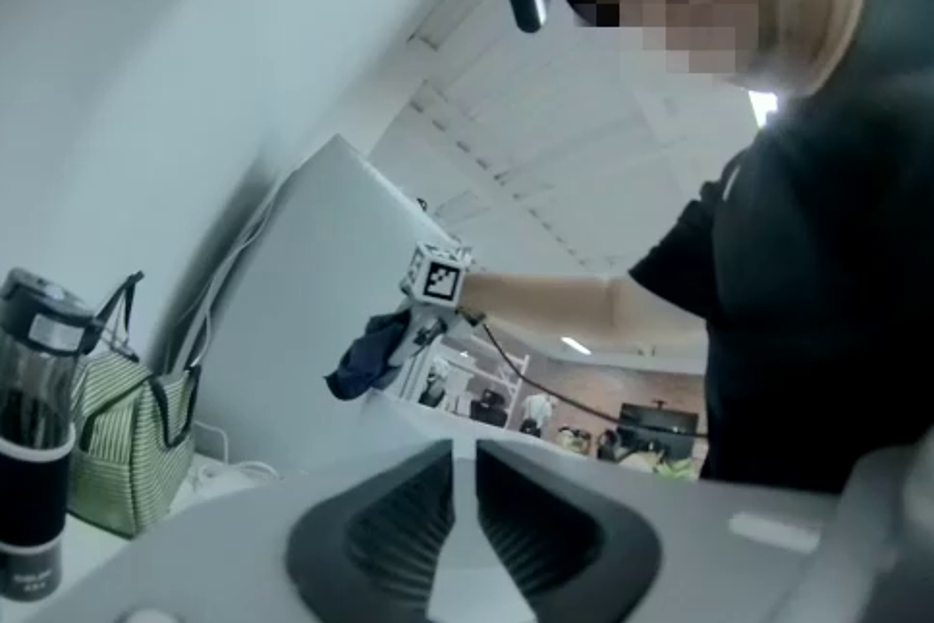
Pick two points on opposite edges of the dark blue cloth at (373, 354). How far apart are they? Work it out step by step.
Real span: about 8.2 cm
Opposite edges: (356, 341), (397, 373)
Apparent span = sqrt((397 - 356)^2 + (373 - 341)^2) = 52 px
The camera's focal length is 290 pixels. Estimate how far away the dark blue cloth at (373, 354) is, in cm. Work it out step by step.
Distance = focal length * real span / apparent span = 290 * 8.2 / 52 = 45.7 cm
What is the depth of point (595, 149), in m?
2.37
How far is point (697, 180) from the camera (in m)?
2.06
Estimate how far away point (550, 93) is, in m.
1.90
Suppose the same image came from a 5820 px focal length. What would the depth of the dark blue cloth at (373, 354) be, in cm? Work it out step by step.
Distance = focal length * real span / apparent span = 5820 * 8.2 / 52 = 917.8 cm
